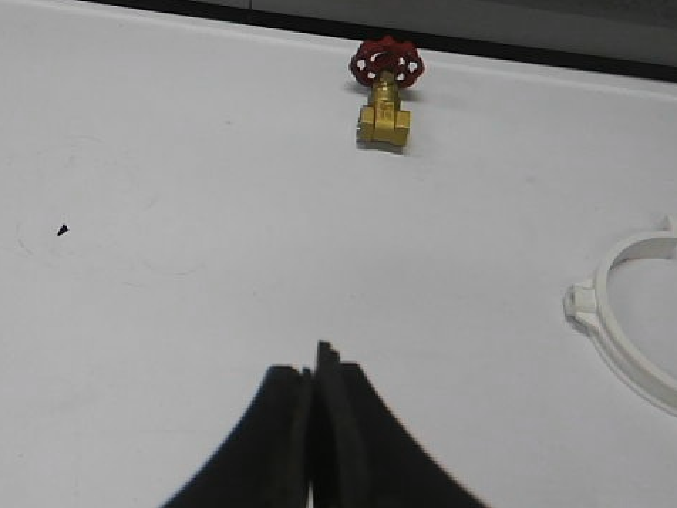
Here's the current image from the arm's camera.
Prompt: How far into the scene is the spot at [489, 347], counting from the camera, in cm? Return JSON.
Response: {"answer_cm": 39.4}

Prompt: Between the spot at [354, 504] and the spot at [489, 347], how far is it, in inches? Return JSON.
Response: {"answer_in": 12.9}

